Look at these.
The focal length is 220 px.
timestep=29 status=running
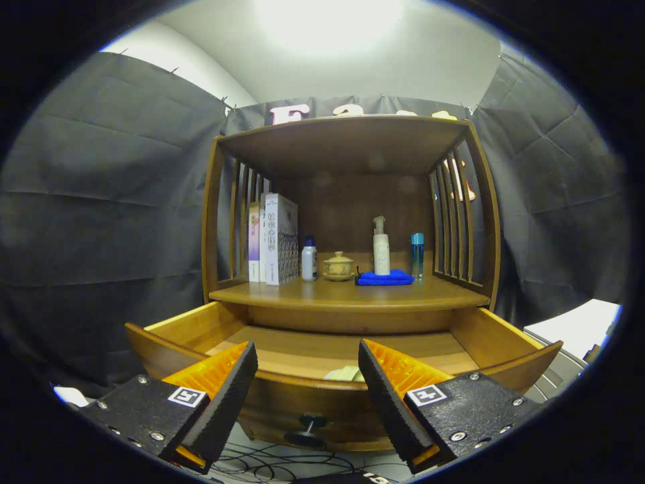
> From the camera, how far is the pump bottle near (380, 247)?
23 in
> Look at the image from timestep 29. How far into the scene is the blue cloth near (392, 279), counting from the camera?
20 in
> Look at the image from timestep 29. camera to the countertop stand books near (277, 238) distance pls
20 in
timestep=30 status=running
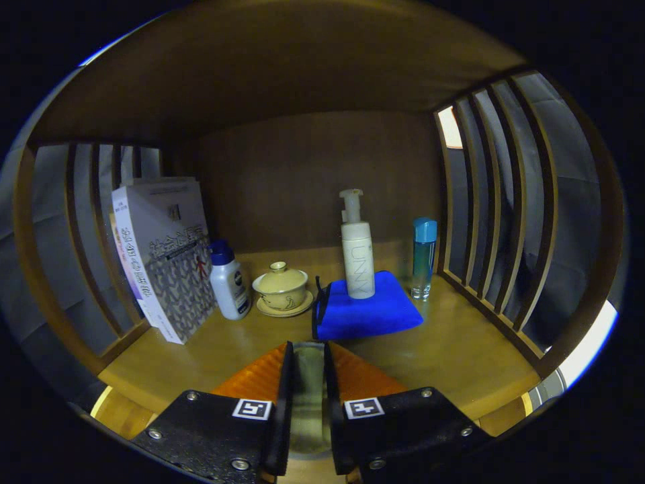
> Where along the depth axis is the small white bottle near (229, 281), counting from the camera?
11 in
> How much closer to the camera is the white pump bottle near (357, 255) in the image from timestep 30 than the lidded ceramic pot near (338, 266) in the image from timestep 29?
10 in
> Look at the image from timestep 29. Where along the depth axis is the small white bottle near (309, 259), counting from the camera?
23 in
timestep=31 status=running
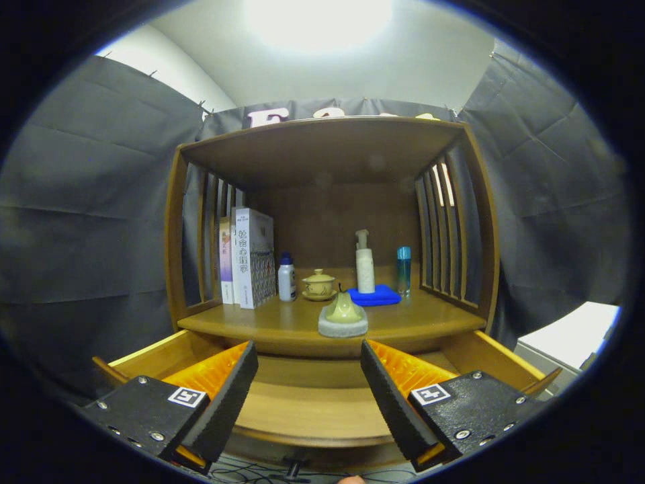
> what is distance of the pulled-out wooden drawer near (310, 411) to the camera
9 in
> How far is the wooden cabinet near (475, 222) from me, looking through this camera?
37 in
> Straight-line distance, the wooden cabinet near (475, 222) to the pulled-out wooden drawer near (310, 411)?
46 in
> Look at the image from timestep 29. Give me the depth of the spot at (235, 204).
19 in
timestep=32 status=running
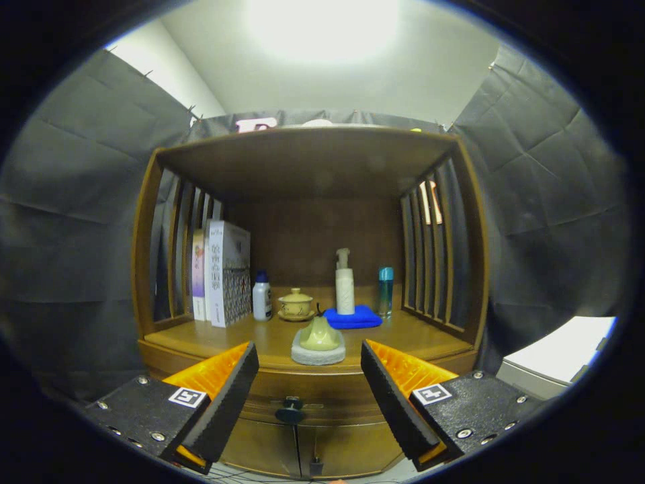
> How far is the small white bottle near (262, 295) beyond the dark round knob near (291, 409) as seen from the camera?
10 in
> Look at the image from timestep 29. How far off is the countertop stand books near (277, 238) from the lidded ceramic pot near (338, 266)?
7 in
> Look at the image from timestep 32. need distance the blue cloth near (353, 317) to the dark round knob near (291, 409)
10 in
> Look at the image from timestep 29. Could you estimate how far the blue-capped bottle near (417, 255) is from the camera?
22 in
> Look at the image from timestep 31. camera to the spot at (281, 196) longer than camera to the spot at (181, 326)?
yes
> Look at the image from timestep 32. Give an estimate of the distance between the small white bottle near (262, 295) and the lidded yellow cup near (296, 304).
3 in
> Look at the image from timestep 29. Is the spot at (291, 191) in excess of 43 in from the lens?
no
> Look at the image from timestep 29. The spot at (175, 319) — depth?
11 in
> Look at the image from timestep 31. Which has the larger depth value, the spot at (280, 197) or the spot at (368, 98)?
the spot at (368, 98)
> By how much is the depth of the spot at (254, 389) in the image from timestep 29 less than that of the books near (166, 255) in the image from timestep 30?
3 in
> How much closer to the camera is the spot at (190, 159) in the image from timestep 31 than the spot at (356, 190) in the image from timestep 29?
12 in
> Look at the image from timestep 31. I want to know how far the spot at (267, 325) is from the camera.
14 in
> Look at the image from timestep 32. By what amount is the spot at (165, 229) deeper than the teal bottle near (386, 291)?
14 in
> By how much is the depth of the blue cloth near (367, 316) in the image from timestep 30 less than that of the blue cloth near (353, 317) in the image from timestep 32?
7 in
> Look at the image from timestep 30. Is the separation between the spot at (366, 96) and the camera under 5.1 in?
no
